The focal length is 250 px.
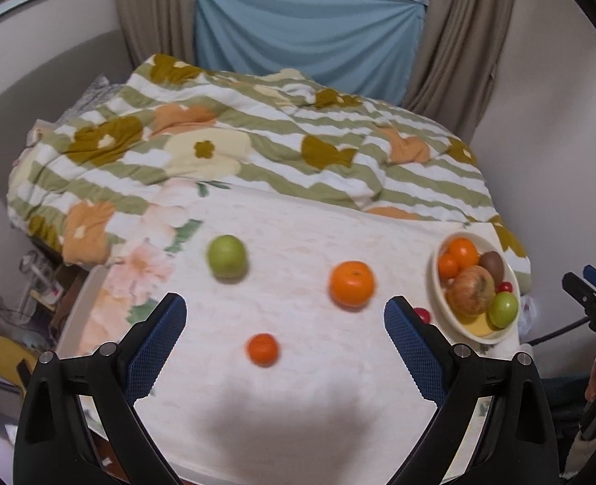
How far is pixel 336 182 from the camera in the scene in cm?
63.7

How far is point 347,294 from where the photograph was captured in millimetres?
288

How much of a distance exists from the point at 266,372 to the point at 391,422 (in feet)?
0.53

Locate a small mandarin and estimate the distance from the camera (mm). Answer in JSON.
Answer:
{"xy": [262, 348], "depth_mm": 246}

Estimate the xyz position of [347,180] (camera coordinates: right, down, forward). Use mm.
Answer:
(131, -161, 644)

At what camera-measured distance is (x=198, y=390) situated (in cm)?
23.2

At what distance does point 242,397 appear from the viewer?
23.6cm

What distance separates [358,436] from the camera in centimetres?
21.9

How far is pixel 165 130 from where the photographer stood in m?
0.74

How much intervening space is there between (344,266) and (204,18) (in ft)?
5.26

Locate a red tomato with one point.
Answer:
[423, 314]

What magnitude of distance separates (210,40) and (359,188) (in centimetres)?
135.0

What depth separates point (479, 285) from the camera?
270 millimetres

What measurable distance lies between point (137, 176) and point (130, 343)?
0.77 m

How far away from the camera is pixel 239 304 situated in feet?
0.98

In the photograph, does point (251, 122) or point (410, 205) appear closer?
point (410, 205)

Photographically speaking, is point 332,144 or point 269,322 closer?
point 269,322

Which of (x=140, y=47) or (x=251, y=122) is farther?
(x=140, y=47)

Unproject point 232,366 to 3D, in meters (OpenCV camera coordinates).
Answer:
(-0.072, 0.141, 0.255)
